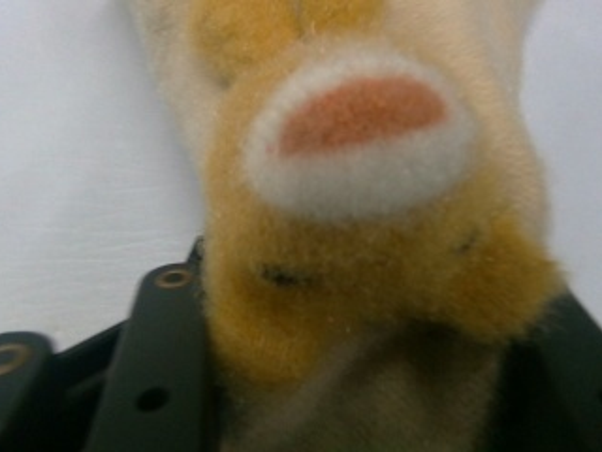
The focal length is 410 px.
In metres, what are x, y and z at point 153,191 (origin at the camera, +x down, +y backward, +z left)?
(-0.010, -0.113, 0.041)

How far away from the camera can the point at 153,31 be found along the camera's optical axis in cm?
10.2

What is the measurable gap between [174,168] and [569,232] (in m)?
0.116

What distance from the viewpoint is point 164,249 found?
4.36 inches

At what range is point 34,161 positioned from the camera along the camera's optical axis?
112 millimetres

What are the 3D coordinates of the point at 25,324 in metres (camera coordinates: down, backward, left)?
(0.025, -0.105, 0.071)

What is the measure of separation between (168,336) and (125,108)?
0.076 meters

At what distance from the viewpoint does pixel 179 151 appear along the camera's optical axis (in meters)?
0.115

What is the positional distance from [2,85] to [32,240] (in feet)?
0.149

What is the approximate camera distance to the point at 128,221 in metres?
0.111

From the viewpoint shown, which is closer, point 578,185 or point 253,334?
point 253,334

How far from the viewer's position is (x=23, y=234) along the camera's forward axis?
0.355 feet

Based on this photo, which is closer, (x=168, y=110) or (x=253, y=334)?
(x=253, y=334)

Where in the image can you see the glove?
[375,255]

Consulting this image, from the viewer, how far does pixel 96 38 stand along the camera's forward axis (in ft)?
0.390

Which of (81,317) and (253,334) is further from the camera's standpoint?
(81,317)

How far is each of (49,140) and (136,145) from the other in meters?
0.024

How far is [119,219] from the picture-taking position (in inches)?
4.37
